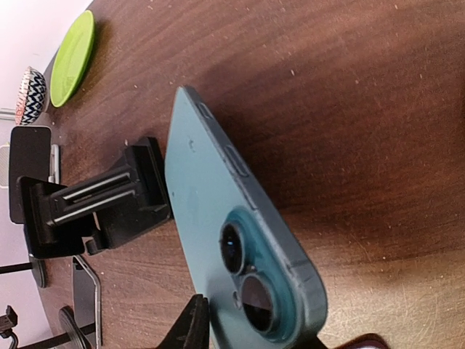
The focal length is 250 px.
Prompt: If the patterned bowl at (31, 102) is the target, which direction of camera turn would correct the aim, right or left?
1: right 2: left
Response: 2

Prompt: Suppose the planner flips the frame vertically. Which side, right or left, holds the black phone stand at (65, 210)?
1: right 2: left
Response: 2

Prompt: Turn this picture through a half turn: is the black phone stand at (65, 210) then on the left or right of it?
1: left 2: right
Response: 2

